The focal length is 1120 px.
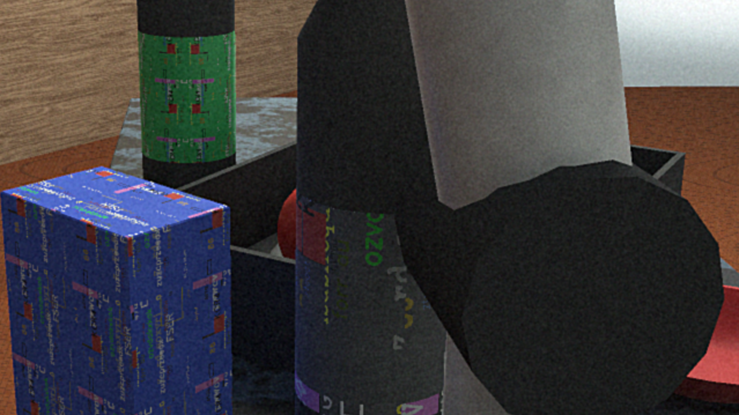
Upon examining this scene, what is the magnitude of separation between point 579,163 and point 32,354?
32.0cm

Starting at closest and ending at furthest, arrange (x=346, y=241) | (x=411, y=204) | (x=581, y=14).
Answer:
(x=581, y=14) < (x=411, y=204) < (x=346, y=241)

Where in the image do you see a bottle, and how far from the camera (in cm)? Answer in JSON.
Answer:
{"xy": [349, 222], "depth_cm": 54.5}

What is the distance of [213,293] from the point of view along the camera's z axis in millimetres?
556

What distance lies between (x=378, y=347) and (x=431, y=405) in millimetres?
49

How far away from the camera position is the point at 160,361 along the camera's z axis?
53.8cm

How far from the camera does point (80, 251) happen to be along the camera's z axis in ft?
1.74

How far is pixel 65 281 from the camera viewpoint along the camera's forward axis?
54.5 cm

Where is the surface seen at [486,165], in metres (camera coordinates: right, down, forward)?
(0.042, -0.015, 0.401)

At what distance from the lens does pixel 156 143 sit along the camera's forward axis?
3.346ft

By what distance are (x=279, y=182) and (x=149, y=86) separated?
162mm

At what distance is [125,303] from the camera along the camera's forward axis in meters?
0.52

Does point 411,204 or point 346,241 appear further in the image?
point 346,241

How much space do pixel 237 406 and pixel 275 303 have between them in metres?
0.07

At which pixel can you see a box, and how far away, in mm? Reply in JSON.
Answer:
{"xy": [119, 324], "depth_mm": 524}

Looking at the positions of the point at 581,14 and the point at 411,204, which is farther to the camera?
the point at 411,204

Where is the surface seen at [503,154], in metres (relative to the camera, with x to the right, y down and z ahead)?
(0.048, -0.019, 0.397)

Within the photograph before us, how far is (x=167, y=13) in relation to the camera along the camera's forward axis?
976 millimetres

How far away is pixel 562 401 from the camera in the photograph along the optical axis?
40.9cm
